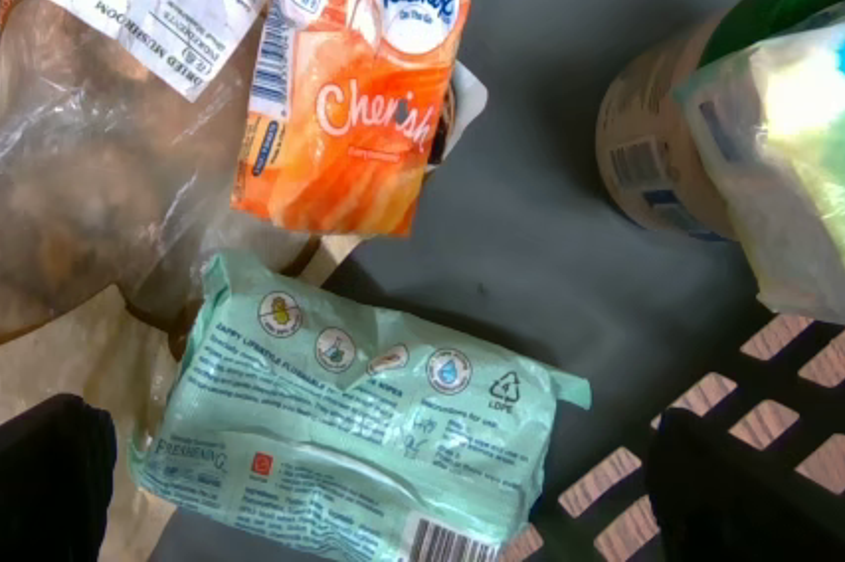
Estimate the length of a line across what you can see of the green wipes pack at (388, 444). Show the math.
Real size: about 10.6 cm
Opposite edges: (182, 370), (535, 498)
Size in the image = sqrt((535 - 182)^2 + (498 - 370)^2) = 375 px
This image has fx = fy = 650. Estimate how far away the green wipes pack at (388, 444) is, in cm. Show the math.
Depth = focal length * real size / size in the image = 650 * 10.6 / 375 = 18.4 cm
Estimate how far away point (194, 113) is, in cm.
16.6
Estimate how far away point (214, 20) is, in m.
0.16
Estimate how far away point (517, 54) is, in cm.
21.6
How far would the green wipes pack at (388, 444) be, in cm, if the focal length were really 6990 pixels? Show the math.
Depth = focal length * real size / size in the image = 6990 * 10.6 / 375 = 197.6 cm
